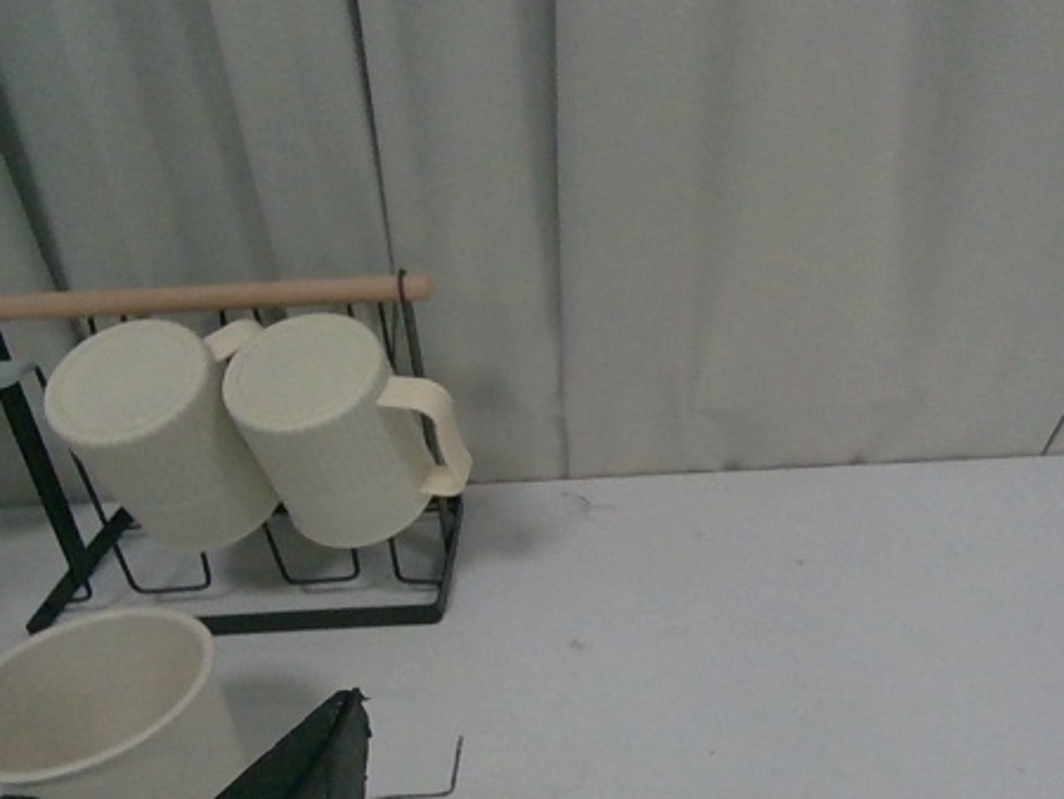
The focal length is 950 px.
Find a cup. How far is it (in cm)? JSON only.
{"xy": [322, 414], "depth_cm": 42.3}
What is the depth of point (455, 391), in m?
0.597
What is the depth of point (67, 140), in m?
0.498
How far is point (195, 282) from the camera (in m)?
0.545
